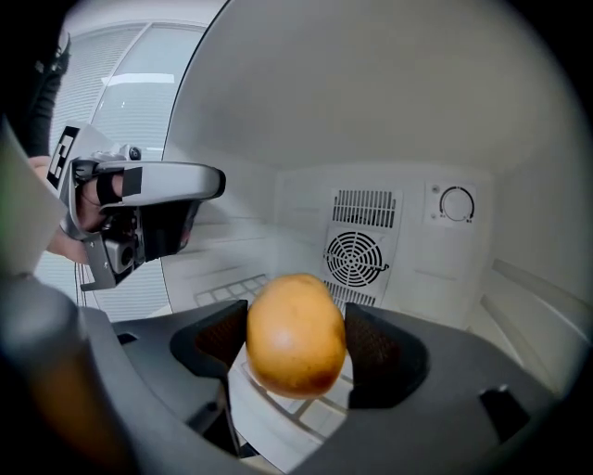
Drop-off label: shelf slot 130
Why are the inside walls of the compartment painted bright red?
They aren't red; the inside walls are white or pale grey.

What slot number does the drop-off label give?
Slot 130

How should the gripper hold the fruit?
Gently, without squeezing hard.

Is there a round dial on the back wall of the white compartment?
Yes, there is a round dial on the back wall, to the right of the vents.

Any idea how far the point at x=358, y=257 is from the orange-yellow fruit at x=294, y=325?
roughly 14.4 centimeters

